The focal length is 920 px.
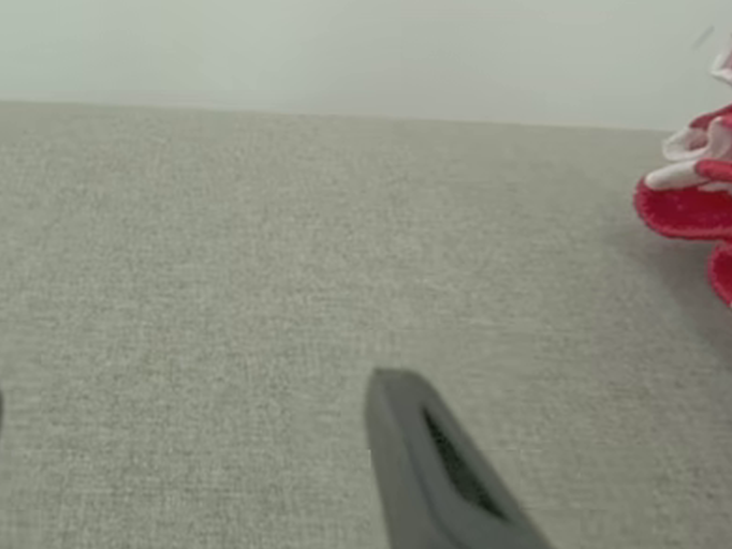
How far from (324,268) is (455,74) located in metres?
0.363

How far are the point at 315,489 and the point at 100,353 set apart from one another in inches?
2.97

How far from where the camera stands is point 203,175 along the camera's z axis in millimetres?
355

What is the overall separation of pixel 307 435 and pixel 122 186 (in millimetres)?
149

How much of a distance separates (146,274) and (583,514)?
0.473 feet

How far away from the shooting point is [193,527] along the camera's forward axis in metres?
0.205

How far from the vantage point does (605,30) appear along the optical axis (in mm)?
632

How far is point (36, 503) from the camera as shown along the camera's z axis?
203 millimetres

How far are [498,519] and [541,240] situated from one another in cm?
25.3

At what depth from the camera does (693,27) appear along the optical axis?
641 millimetres

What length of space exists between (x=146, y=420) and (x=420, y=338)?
0.085 m

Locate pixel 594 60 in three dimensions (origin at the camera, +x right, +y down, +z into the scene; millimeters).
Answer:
(143, -137, 642)

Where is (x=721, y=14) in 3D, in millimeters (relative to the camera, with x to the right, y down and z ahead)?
(218, -162, 637)

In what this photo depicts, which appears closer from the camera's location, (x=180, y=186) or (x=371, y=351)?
(x=371, y=351)

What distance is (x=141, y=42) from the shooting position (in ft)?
1.931

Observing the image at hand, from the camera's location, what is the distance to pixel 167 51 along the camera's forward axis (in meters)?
0.594

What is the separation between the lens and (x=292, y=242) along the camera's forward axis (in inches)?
12.33

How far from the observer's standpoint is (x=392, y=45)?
0.616 m

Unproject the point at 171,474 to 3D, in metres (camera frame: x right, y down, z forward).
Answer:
(-0.046, 0.049, 0.216)
